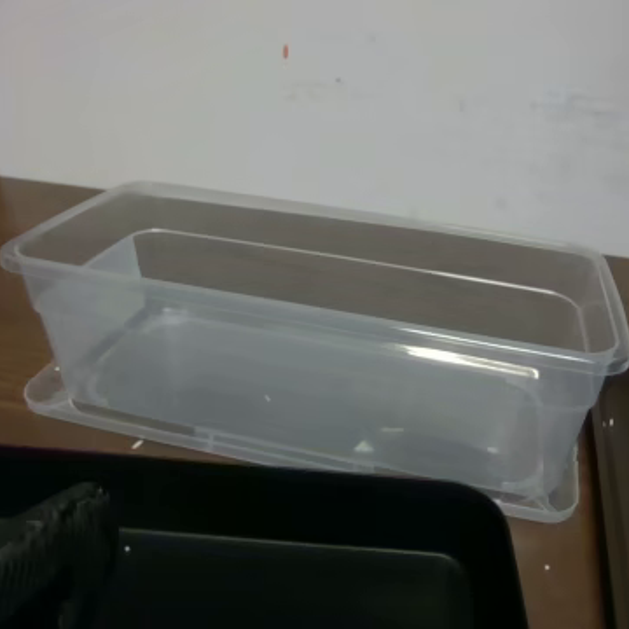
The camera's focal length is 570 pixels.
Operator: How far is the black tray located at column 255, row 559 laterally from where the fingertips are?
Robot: left: 5.7 cm
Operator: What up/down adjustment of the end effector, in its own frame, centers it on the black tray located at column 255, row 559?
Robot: down: 14.6 cm
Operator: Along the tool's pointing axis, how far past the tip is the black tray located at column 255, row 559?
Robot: approx. 11.6 cm
